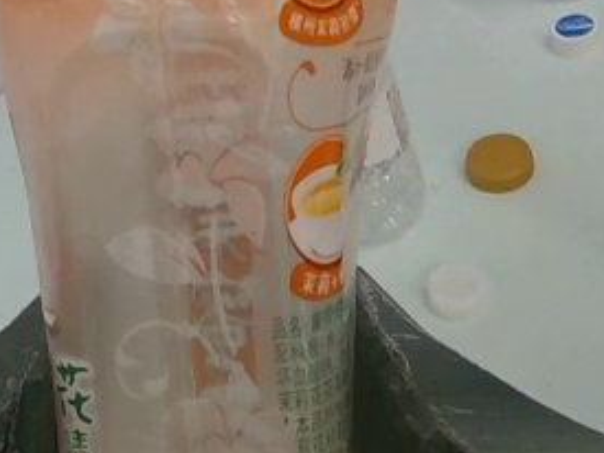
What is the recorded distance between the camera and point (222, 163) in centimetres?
8.8

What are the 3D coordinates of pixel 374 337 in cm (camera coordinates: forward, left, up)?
(11.1, -0.9, -1.4)

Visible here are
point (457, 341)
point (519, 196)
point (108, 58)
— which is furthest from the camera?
point (519, 196)

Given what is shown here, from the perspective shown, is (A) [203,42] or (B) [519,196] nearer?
(A) [203,42]

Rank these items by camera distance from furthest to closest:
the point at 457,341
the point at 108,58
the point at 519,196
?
the point at 519,196
the point at 457,341
the point at 108,58

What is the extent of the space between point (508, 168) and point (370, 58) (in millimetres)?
442

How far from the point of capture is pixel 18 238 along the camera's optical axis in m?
0.615

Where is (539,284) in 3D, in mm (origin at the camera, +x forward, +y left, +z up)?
(479, -128, -31)

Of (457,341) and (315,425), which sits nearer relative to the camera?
(315,425)

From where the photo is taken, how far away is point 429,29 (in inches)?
25.15

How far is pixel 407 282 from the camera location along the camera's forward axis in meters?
0.503

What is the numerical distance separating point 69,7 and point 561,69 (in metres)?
0.538

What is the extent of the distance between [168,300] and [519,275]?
1.368 feet

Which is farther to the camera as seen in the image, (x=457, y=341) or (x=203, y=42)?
(x=457, y=341)

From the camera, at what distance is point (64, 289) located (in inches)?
3.60

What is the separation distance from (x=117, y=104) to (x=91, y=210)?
0.012 metres

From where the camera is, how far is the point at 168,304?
9.1cm

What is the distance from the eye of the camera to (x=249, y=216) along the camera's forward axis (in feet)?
0.295

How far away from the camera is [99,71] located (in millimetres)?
84

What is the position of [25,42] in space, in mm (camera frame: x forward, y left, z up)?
(84, 28, 18)

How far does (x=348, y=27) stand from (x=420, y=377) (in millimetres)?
39

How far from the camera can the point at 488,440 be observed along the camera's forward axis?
0.258ft
